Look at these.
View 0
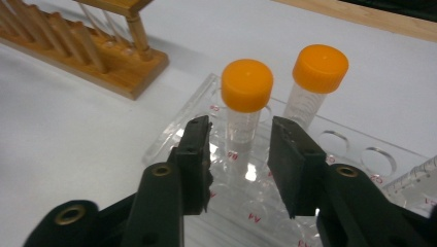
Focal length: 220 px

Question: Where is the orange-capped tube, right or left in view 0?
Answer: Right.

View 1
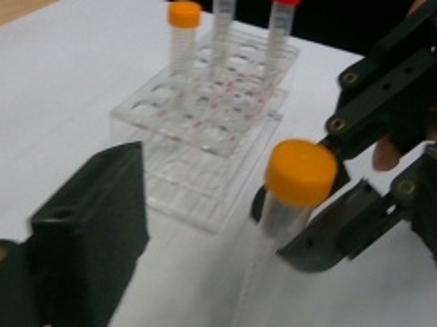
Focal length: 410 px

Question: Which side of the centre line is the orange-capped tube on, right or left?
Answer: Right.

